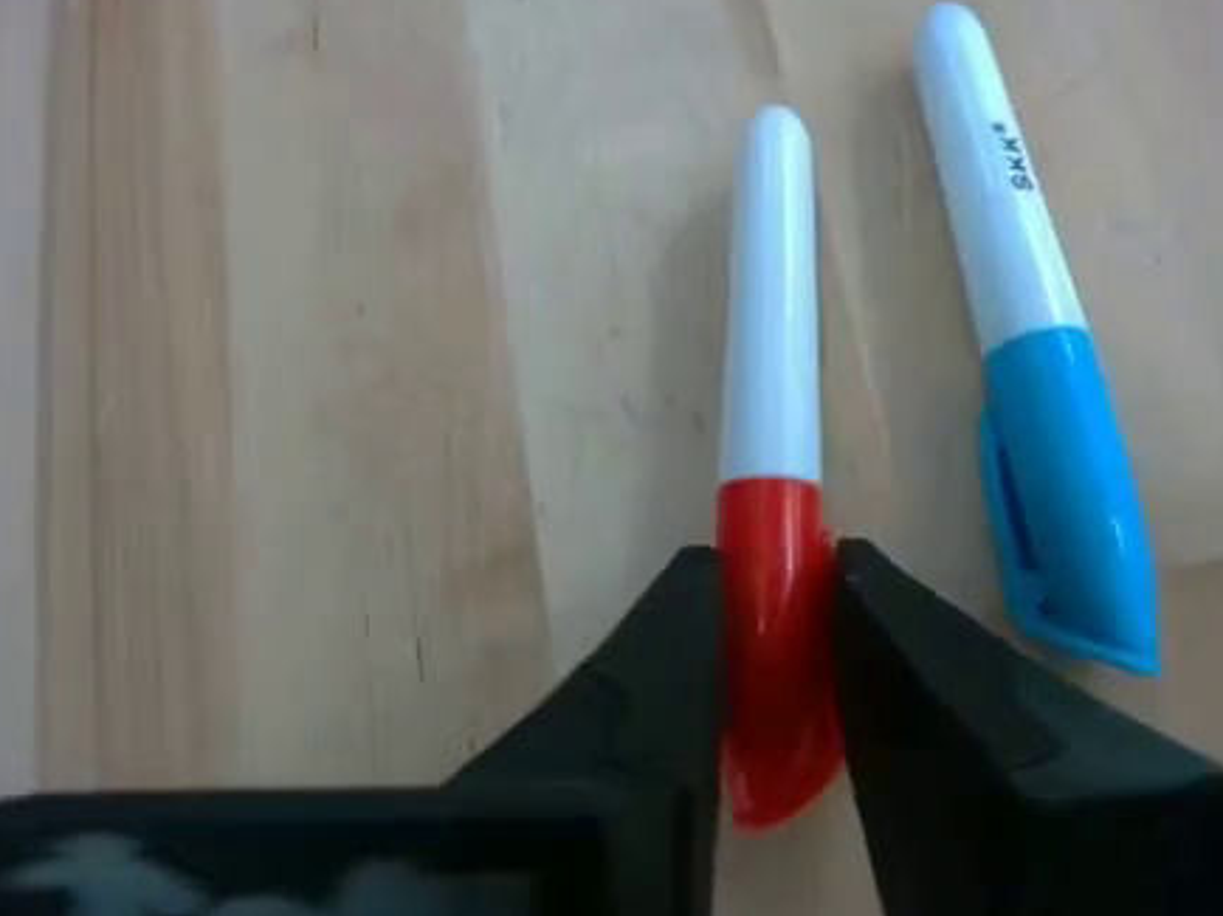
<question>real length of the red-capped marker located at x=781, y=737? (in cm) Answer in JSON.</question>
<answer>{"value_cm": 7.6}</answer>
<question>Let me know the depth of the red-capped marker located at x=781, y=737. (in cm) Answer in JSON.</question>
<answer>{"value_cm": 8.6}</answer>
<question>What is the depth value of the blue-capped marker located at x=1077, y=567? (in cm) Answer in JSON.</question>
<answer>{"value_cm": 8.4}</answer>
